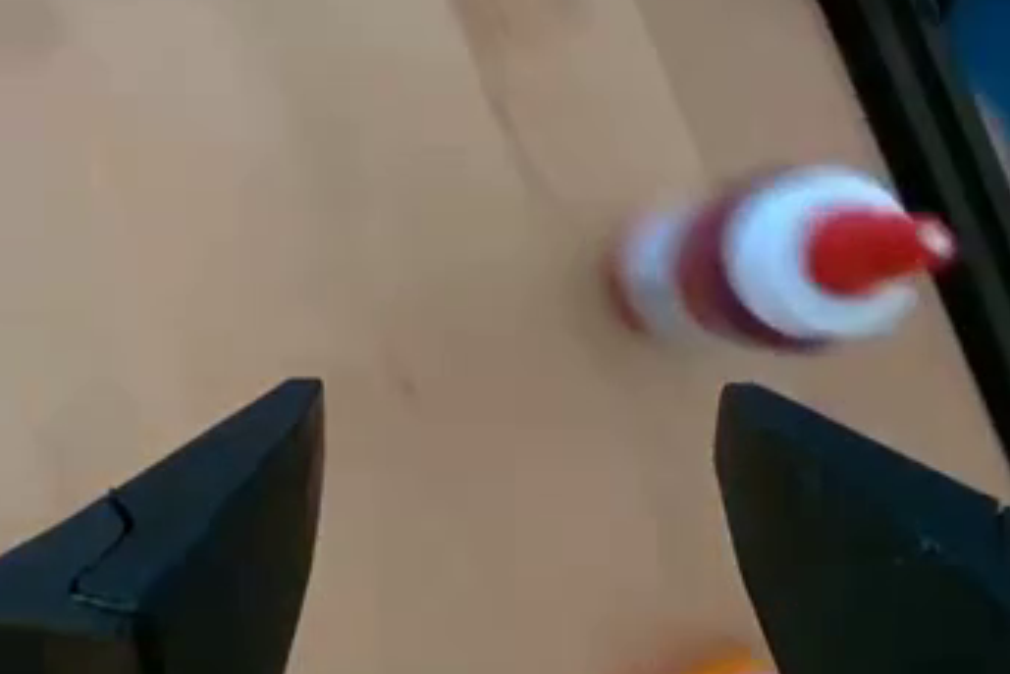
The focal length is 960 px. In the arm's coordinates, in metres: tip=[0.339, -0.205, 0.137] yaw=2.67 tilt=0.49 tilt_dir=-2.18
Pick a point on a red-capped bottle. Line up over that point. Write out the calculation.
Red-capped bottle: at (784, 266)
Where the gripper would land: (435, 403)
Error right in the image ~ 0.051 m
Error up in the image ~ 0.024 m
Image right, in the arm's axes = (cos(yaw), sin(yaw)) = (cos(2.67), sin(2.67)) = (-0.891, 0.454)
Image up, in the arm's axes = (-sin(yaw), cos(yaw)) = (-0.454, -0.891)
Move = error right * image right + error up * image up = 0.051 * (-0.891, 0.454) + 0.024 * (-0.454, -0.891) = (-0.056, 0.002) m
New position = tip + move = (0.339, -0.205) + (-0.056, 0.002) = (0.283, -0.203) m
Distance to move = sqrt((-0.056)**2 + 0.002**2) = 0.056 m
Lined up before the move (within 0.02 m)? 0.056 >= 0.02, so no
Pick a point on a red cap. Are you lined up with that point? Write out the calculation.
Red cap: at (870, 245)
Where the gripper would land: (435, 403)
Error right in the image ~ 0.059 m
Error up in the image ~ 0.026 m
Image right, in the arm's axes = (cos(yaw), sin(yaw)) = (cos(2.67), sin(2.67)) = (-0.891, 0.454)
Image up, in the arm's axes = (-sin(yaw), cos(yaw)) = (-0.454, -0.891)
Move = error right * image right + error up * image up = 0.059 * (-0.891, 0.454) + 0.026 * (-0.454, -0.891) = (-0.064, 0.004) m
New position = tip + move = (0.339, -0.205) + (-0.064, 0.004) = (0.275, -0.201) m
Distance to move = sqrt((-0.064)**2 + 0.004**2) = 0.064 m
Lined up (within 0.02 m)? 0.064 >= 0.02, so no
